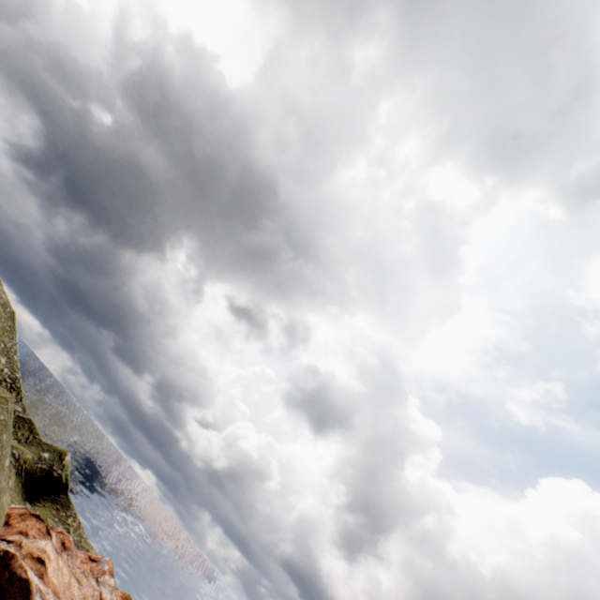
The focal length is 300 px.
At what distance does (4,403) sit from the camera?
2319 centimetres

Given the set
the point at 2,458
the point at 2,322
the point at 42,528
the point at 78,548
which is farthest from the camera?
the point at 2,322

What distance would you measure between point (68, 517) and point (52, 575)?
16428mm

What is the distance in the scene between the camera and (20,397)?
143 feet

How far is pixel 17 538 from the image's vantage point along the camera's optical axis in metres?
20.9

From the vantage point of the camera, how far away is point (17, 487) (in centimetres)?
3125

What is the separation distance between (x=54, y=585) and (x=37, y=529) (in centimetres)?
475

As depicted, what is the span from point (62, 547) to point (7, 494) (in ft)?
21.2

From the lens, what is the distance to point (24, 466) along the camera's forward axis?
3334 centimetres

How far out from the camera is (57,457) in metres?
37.8

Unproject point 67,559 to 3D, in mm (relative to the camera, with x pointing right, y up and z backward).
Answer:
(-19348, -21615, -25016)

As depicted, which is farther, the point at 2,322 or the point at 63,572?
the point at 2,322

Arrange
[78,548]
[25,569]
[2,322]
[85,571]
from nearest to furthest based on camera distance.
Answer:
1. [25,569]
2. [85,571]
3. [78,548]
4. [2,322]

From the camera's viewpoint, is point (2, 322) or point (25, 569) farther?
point (2, 322)

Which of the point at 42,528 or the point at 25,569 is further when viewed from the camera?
the point at 42,528

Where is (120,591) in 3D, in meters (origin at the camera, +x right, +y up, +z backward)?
(-18.87, -30.60, -31.53)

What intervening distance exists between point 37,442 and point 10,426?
830 inches

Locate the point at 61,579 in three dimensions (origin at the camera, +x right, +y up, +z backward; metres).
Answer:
(-18.02, -21.13, -22.66)

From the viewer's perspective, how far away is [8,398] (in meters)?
23.7

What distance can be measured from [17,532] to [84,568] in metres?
8.50

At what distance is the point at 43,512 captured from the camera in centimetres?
3253

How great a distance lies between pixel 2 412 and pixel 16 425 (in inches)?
914

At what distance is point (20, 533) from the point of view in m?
22.1
